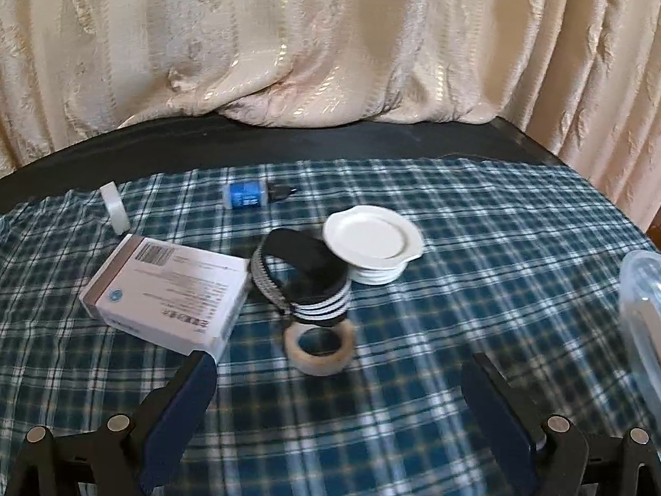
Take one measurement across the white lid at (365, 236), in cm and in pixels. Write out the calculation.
Physical size ≈ 6.5 cm
Endpoints: (323, 234), (423, 241)
Size in pixels = √((423 − 323)² + (241 − 234)²) = 100 px
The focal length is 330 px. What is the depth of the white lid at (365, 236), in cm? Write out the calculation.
Distance from the camera = focal length × physical size / size in pixels = 330 × 6.5 / 100 = 21.4 cm
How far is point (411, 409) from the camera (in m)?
0.153
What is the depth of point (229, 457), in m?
0.128
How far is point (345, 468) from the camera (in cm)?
13.1
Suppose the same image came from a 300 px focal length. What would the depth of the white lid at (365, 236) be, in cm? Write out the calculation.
Distance from the camera = focal length × physical size / size in pixels = 300 × 6.5 / 100 = 19.5 cm
